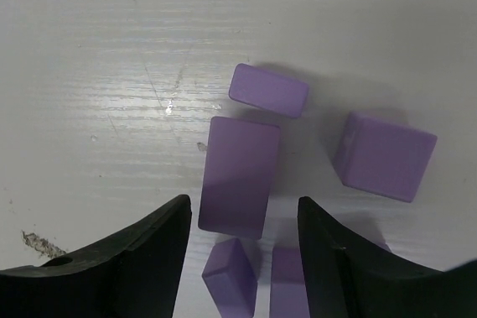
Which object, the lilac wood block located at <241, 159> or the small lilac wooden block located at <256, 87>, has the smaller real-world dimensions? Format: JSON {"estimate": "small lilac wooden block"}
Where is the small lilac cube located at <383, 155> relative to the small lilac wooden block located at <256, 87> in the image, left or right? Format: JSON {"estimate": "right"}
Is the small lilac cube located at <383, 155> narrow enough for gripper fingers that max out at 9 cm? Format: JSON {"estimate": true}
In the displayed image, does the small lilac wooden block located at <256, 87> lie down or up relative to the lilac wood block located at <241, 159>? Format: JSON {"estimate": "up"}
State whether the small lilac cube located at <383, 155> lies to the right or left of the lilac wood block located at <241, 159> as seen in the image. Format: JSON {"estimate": "right"}
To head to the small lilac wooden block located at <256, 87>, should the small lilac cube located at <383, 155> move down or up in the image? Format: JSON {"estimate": "up"}
